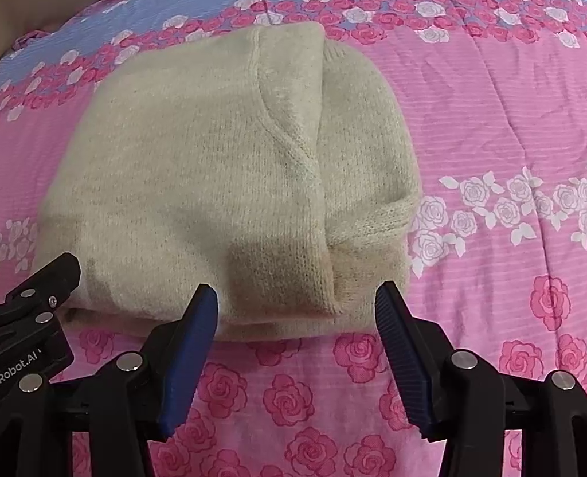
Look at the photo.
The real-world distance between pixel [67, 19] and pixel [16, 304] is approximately 791 mm.
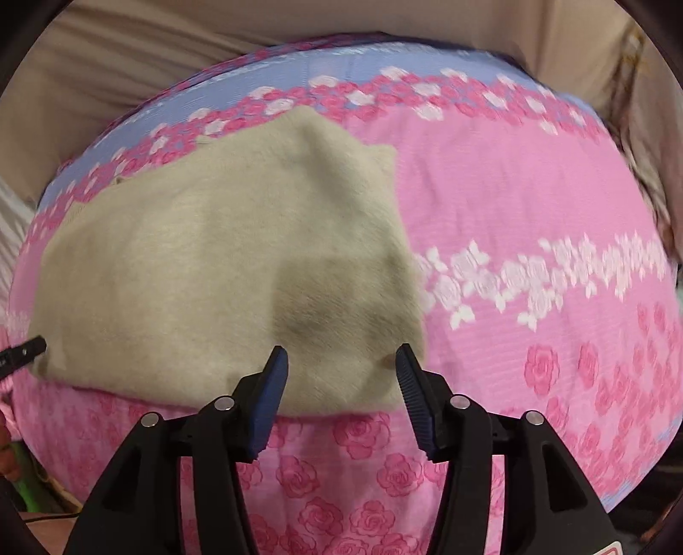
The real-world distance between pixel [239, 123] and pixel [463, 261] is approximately 305 mm.
